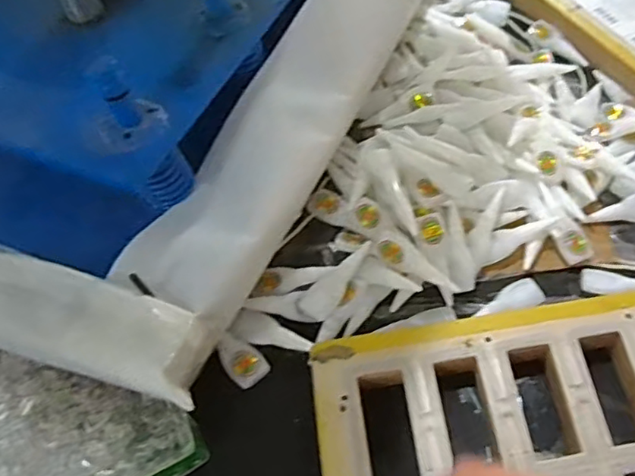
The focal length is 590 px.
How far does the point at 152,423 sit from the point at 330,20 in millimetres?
385

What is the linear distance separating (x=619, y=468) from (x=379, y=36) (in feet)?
1.551

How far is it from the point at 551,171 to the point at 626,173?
0.078 m

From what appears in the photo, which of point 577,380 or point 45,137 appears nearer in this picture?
point 577,380

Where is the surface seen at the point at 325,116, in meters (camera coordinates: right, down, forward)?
(0.012, -0.107, 0.557)

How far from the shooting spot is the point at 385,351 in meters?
0.468

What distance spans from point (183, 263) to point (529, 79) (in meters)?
0.418

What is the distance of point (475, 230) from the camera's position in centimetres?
53.5

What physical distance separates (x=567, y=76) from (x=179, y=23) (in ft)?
1.356

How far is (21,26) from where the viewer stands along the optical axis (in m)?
0.565

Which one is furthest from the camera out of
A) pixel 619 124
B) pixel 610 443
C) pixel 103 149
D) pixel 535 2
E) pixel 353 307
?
pixel 535 2

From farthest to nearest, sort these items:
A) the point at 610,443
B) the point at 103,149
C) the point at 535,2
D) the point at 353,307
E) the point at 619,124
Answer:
the point at 535,2 → the point at 619,124 → the point at 353,307 → the point at 103,149 → the point at 610,443

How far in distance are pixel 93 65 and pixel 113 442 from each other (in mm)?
298

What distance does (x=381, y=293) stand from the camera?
1.719 feet

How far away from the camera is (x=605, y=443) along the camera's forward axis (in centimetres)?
39.9

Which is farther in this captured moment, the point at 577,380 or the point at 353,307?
the point at 353,307

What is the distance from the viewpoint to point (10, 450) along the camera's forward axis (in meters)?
0.479

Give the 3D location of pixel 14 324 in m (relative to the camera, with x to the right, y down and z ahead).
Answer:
(-0.223, 0.070, 0.491)

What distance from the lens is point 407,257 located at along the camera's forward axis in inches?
20.68

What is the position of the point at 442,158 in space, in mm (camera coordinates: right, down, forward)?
(123, -75, 564)

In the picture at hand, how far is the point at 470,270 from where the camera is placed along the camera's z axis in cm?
51.6

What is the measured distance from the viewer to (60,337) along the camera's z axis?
47.8 centimetres

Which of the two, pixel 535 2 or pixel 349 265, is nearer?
pixel 349 265
